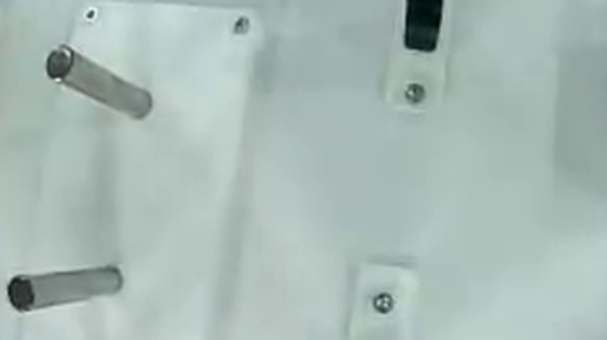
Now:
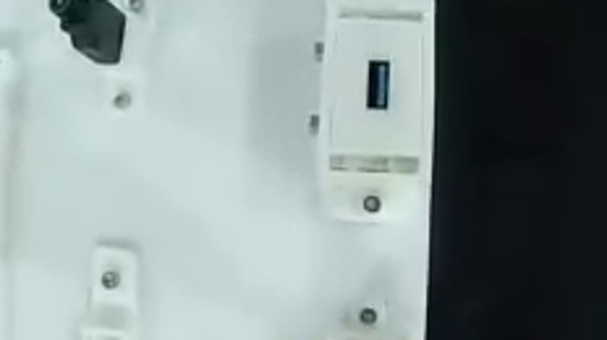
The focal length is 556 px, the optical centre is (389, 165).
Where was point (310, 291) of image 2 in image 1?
[602, 318]
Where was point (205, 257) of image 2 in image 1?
[497, 278]
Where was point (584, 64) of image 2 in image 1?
out of view
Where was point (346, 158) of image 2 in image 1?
out of view
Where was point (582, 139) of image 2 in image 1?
out of view
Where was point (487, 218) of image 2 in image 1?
out of view
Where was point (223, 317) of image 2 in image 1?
out of view
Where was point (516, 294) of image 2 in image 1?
out of view
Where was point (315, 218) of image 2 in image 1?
out of view
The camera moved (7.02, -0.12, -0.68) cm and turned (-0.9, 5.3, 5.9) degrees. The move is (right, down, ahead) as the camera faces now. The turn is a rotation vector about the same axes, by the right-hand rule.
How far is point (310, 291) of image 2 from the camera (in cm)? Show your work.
Same point in image 1: (602, 318)
Lens distortion: too large to triangulate
Estimated depth ≈ 15.0 cm
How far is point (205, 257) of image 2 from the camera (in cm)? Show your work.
Same point in image 1: (497, 278)
Lens distortion: too large to triangulate
Estimated depth ≈ 15.1 cm
